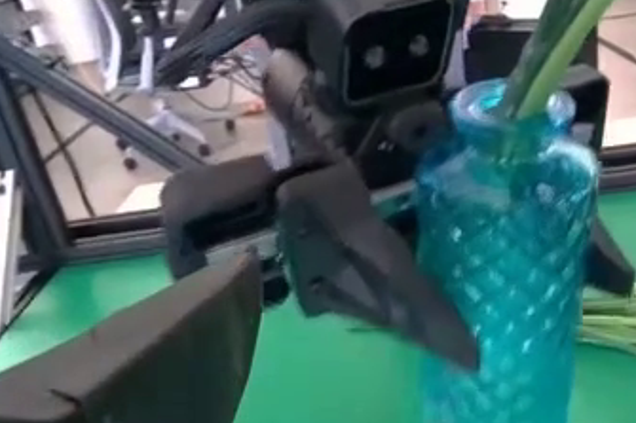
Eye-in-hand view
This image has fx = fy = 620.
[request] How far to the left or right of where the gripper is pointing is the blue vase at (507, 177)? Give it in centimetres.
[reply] 1.9 right
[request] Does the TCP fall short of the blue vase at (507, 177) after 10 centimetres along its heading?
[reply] no
